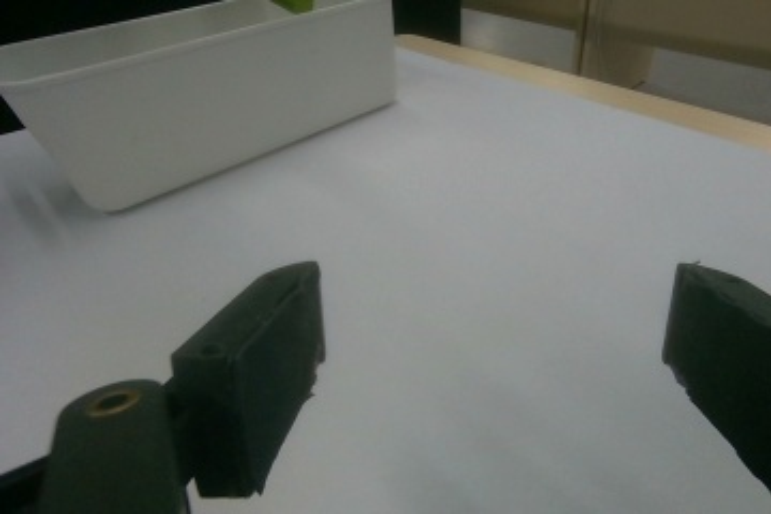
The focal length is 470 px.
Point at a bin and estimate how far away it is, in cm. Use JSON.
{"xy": [204, 106], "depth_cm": 31.8}
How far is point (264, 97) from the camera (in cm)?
34.3
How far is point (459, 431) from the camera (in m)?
0.191
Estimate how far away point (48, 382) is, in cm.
21.7
